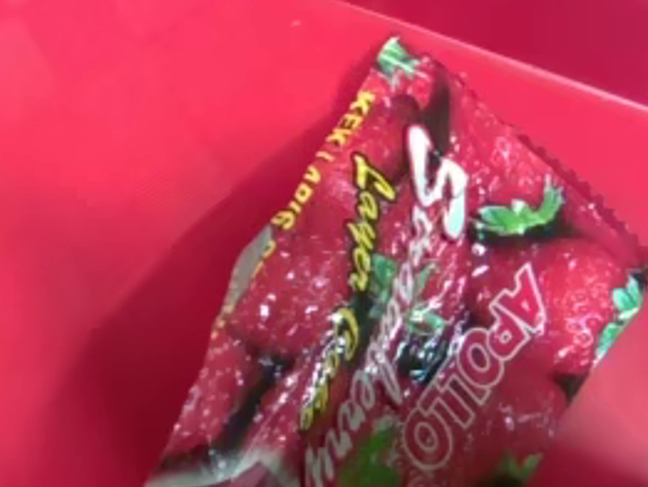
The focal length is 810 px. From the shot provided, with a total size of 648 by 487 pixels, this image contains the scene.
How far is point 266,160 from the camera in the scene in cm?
12.3

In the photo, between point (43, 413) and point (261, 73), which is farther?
point (261, 73)

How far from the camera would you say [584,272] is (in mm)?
120

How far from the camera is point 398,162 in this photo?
0.370ft

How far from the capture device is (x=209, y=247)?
11.7 centimetres

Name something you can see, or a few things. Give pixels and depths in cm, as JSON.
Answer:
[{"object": "red wrapper", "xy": [371, 423], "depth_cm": 10.5}]

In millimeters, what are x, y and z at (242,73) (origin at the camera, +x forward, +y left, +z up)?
(122, 13, 25)

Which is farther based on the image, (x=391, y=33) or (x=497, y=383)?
(x=391, y=33)

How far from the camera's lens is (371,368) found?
0.105 m

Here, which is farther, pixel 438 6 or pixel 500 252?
pixel 438 6

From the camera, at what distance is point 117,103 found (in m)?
0.112

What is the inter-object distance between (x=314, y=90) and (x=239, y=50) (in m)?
0.013

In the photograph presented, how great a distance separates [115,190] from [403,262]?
0.133 ft

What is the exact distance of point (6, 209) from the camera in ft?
0.338

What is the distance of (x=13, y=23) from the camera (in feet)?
0.347

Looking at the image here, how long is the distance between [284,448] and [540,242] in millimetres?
47

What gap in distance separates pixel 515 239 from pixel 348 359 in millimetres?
30

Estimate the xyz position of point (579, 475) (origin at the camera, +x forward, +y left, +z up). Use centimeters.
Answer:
(14.6, -4.3, -4.0)
